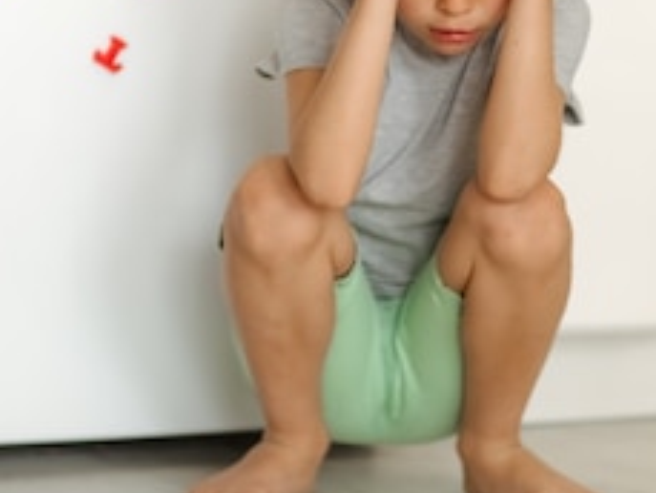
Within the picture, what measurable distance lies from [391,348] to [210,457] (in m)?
0.27

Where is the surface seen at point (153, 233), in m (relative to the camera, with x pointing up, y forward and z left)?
(0.01, 2.89, 0.16)

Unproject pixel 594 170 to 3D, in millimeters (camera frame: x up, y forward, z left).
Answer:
(76, 3108, -266)

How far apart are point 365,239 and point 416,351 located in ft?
0.40

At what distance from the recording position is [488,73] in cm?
277

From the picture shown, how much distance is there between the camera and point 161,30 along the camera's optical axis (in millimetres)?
2873

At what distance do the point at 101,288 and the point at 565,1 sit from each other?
19.9 inches

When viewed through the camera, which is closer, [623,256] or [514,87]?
[514,87]

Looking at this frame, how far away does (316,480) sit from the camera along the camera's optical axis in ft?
9.50

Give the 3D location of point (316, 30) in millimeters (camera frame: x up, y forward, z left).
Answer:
(189, 2734, 10)

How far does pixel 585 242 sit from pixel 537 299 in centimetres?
40

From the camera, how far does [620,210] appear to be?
10.2 feet

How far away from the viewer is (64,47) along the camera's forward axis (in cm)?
284

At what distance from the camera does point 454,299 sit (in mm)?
2739

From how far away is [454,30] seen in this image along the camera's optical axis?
267cm

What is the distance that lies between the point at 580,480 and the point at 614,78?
1.44ft

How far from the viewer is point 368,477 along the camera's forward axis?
9.57ft

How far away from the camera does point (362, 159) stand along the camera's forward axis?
2646 millimetres

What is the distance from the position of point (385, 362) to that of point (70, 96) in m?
0.38
